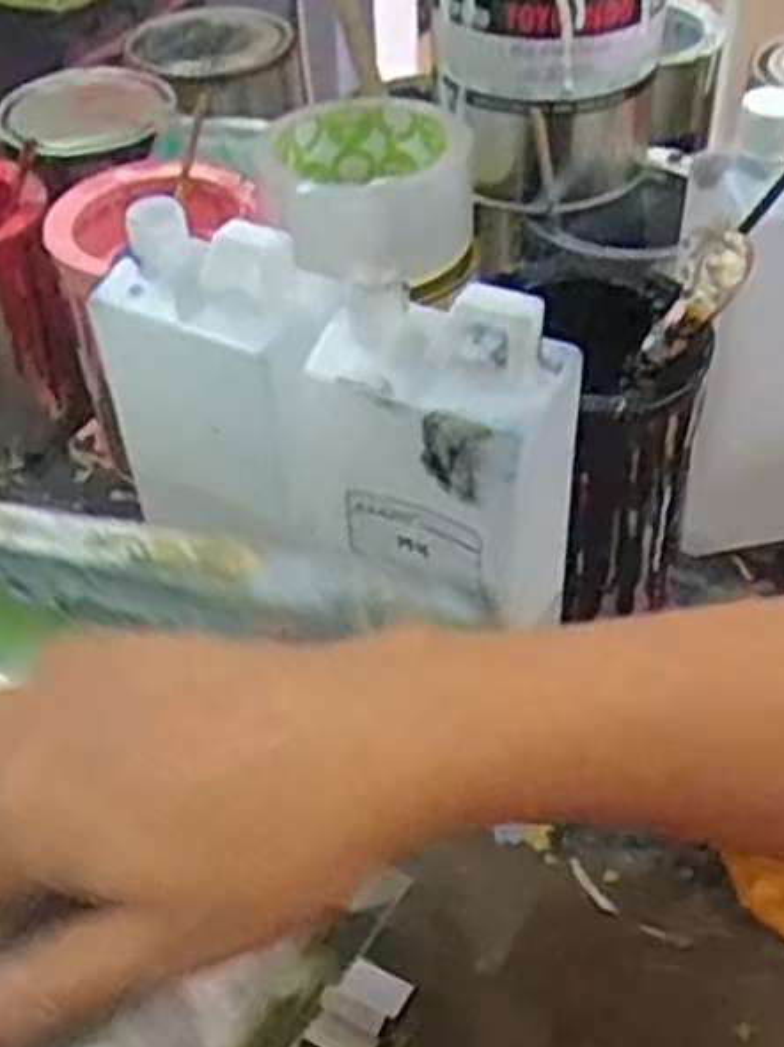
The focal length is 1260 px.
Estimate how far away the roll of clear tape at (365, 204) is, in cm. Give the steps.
Endpoints: (257, 189), (472, 189)
Real span ≈ 9.9 cm
Span in pixels = 472 - 257 = 215 px
Depth = focal length × real span / span in pixels = 1260 × 9.9 / 215 = 58.0 cm
